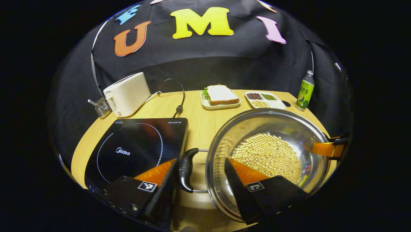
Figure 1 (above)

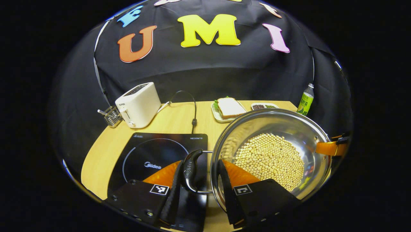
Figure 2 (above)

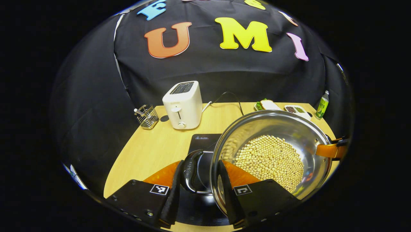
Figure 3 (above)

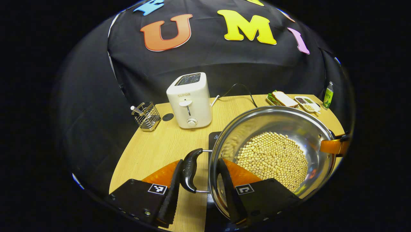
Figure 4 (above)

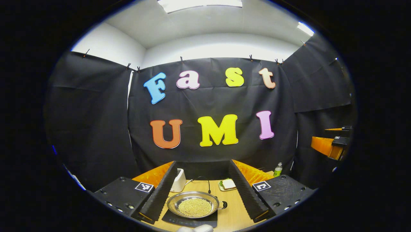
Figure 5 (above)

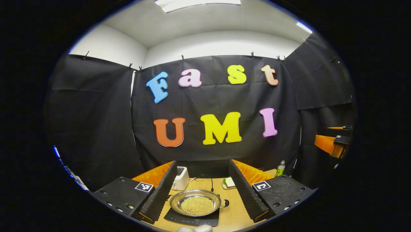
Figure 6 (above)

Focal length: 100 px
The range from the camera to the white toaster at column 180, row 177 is 54.2 cm.
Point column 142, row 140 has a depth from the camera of 85.0 cm.
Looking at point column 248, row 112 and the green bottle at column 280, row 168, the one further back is point column 248, row 112.
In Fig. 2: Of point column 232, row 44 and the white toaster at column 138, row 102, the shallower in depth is the white toaster at column 138, row 102.
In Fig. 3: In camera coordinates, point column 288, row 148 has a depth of 16.1 cm.
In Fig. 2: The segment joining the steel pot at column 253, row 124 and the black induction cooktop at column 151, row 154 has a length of 25.1 cm.
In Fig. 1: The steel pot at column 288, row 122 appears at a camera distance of 17.3 cm.
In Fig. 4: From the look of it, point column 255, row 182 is 6.5 cm from the camera.
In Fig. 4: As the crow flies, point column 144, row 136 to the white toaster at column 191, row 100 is 25.0 cm.
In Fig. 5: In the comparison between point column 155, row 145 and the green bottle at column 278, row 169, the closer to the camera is the green bottle at column 278, row 169.
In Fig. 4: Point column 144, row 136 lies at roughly 34.2 cm from the camera.
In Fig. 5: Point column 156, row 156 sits 80.4 cm from the camera.
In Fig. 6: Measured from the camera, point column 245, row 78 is 85.4 cm away.
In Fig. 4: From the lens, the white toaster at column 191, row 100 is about 26.8 cm away.
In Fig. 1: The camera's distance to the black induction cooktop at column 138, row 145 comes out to 16.5 cm.
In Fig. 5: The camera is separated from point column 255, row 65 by 89.3 cm.
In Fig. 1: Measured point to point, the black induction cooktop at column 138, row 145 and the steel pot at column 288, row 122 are 32.3 cm apart.
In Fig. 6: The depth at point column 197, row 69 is 89.3 cm.
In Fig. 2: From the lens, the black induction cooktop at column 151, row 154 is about 21.6 cm away.
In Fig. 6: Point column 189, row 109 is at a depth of 86.2 cm.
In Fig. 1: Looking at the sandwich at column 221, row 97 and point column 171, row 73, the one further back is point column 171, row 73.
